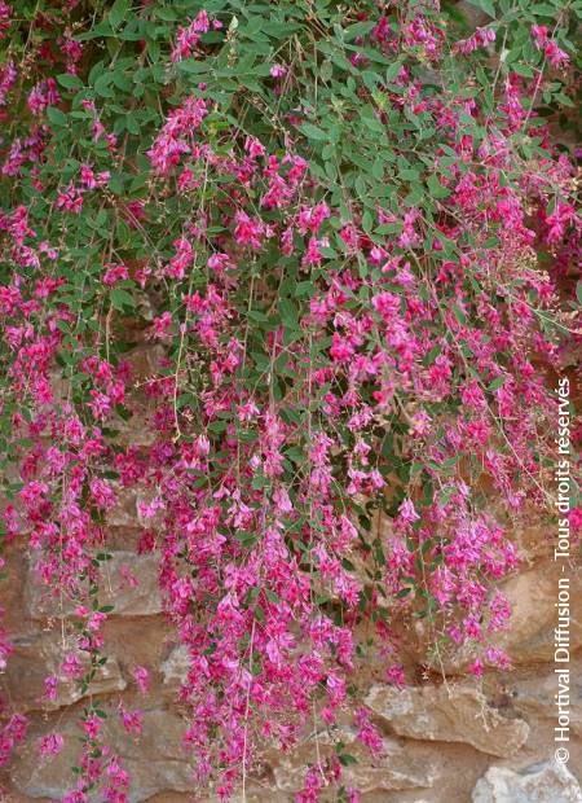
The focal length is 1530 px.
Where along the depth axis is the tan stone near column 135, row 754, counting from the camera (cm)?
159 centimeters

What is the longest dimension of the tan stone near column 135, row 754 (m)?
0.18 meters

